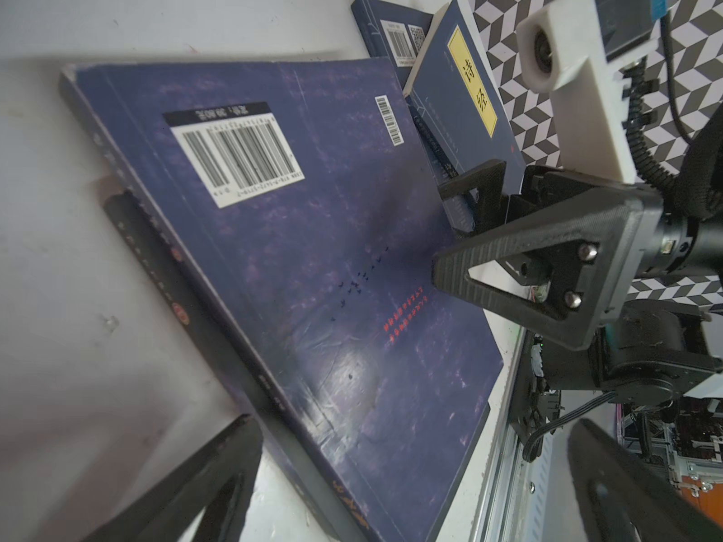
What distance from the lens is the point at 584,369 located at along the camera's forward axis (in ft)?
0.943

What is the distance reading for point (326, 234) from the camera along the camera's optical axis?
5.46 inches

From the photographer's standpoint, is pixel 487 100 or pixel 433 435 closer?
pixel 433 435

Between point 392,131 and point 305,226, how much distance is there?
9.5 centimetres

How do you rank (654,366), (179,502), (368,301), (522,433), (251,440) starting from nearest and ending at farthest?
(179,502)
(251,440)
(368,301)
(654,366)
(522,433)

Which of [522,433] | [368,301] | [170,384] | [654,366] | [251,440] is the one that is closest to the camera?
[251,440]

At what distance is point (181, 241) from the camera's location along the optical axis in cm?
10.2

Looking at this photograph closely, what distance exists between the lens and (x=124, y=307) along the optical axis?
108 millimetres

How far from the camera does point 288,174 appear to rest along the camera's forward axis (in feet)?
0.435

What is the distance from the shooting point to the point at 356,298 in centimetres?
14.3

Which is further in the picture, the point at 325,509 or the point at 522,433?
the point at 522,433

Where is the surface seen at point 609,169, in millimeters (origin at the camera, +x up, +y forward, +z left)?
(45, 137, -119)

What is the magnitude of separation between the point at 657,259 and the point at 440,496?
0.563 feet

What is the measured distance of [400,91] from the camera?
0.203m

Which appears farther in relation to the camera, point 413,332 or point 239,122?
point 413,332

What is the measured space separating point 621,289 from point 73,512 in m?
0.200

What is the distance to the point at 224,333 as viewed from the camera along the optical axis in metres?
0.112

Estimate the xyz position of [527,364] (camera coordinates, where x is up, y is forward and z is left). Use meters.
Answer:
(-0.098, 0.322, -0.186)

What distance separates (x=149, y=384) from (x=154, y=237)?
4.7 cm

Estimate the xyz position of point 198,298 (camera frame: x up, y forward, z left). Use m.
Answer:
(-0.009, 0.109, 0.055)

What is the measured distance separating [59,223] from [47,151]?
0.071ft

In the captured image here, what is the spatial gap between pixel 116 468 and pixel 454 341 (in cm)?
16.4

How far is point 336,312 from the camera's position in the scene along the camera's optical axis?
0.134 metres
